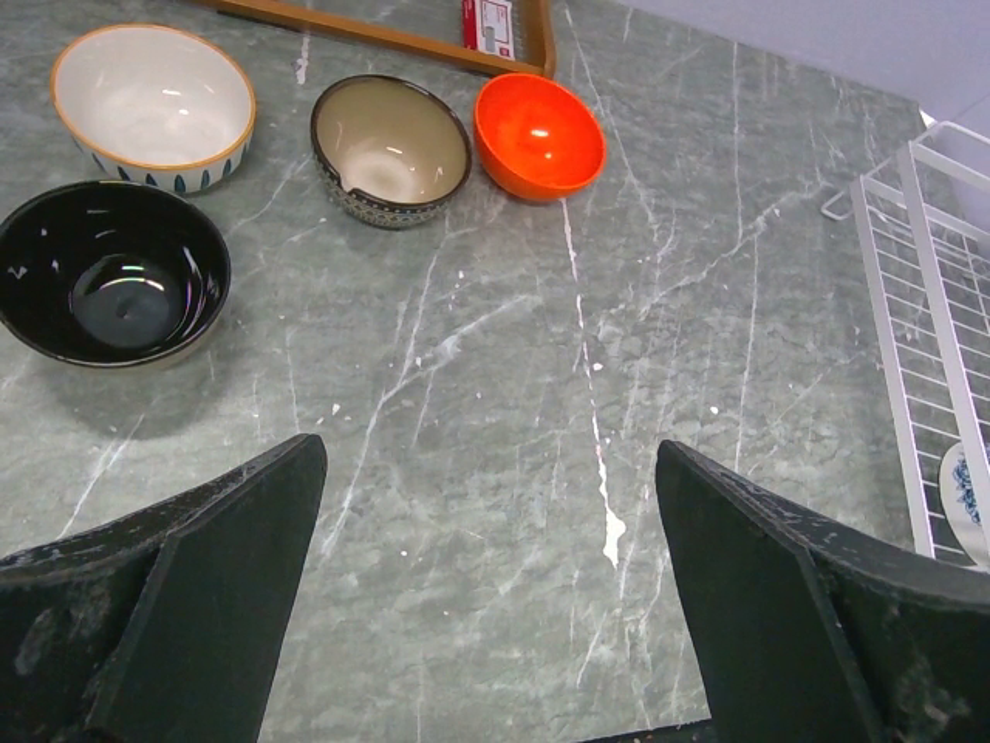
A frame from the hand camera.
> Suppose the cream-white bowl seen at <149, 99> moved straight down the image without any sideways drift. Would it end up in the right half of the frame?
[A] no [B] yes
[A]
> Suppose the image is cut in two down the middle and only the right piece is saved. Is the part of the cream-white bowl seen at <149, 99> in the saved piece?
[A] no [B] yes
[A]
